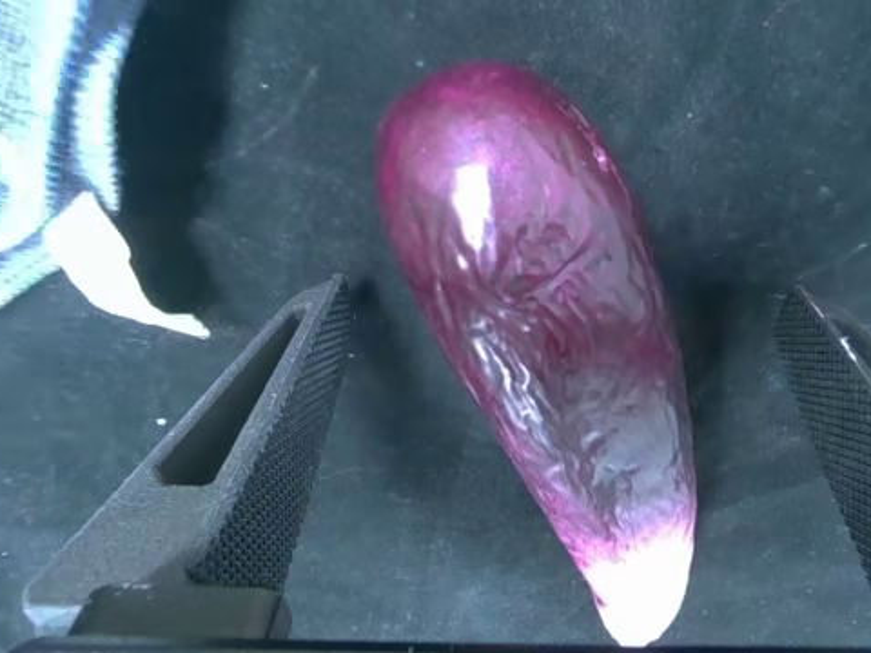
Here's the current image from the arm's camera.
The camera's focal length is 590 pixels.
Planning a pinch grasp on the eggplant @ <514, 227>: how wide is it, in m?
Around 0.038 m.
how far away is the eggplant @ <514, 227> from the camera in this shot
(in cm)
Around 8.6 cm.
